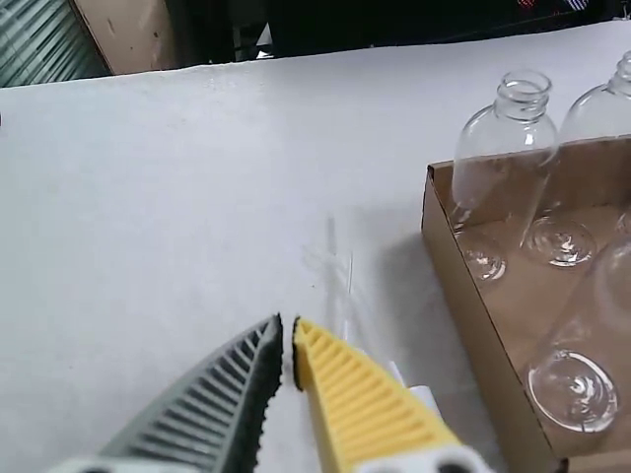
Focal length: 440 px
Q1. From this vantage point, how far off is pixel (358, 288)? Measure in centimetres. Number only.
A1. 24

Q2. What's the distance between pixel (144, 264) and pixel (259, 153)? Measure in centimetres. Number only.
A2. 12

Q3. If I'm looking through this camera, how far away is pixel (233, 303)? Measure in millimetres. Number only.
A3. 245

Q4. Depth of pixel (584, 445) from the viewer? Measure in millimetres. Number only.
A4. 182

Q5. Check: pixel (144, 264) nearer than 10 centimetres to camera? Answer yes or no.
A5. no

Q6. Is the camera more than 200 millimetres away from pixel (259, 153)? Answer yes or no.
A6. yes

